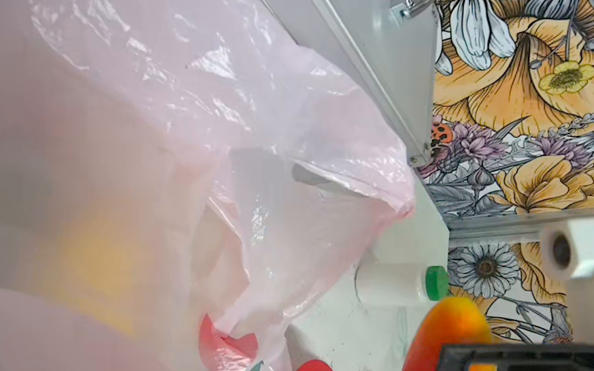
**Question:** Next: the spot at pixel (492, 139) or the spot at pixel (329, 311), which is closer to the camera?
**Answer:** spot at pixel (329, 311)

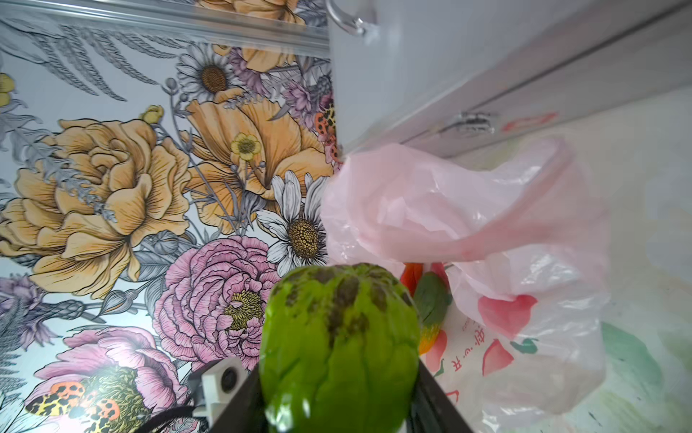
**Question:** Next: the spot at pixel (497, 86) or the spot at pixel (106, 68), which is closer to the camera?
**Answer:** spot at pixel (497, 86)

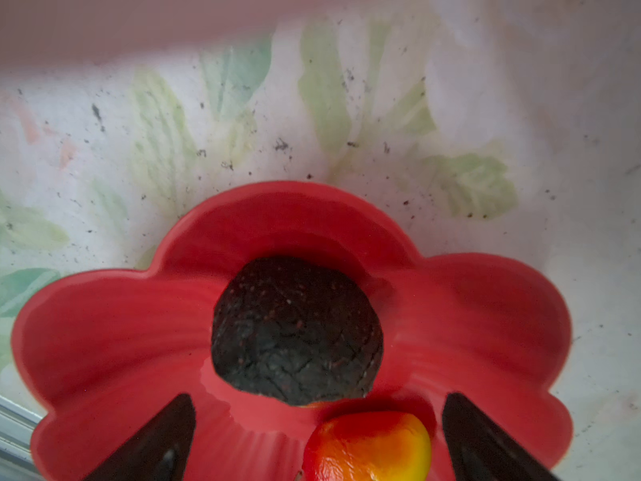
**Question:** Next: the spot at pixel (61, 360) or the spot at pixel (448, 460), which is closer to the camera?
**Answer:** spot at pixel (61, 360)

